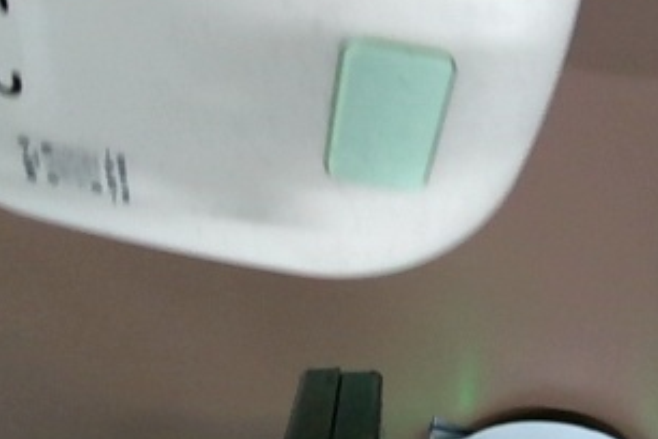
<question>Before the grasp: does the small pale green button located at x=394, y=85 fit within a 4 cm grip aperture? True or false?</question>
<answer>true</answer>
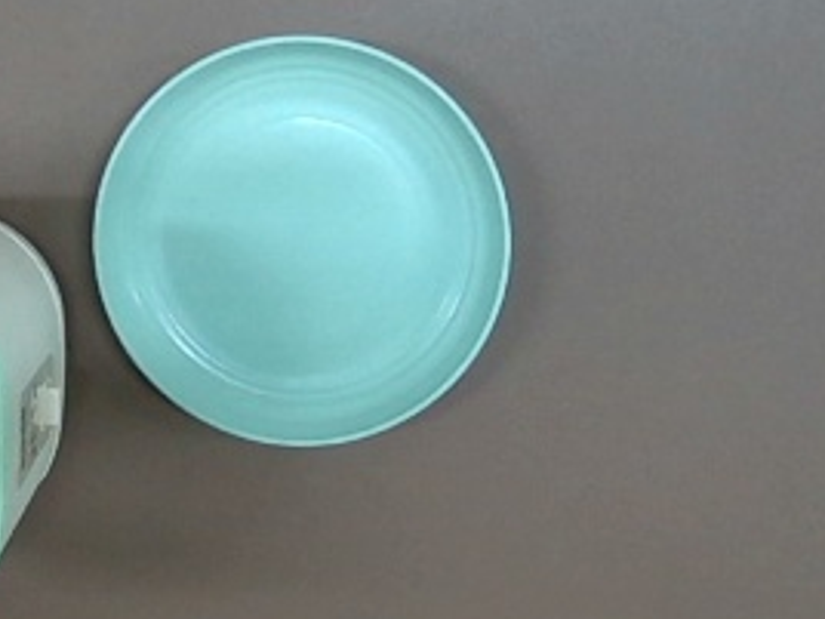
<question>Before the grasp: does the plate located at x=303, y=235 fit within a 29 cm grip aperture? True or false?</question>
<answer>true</answer>
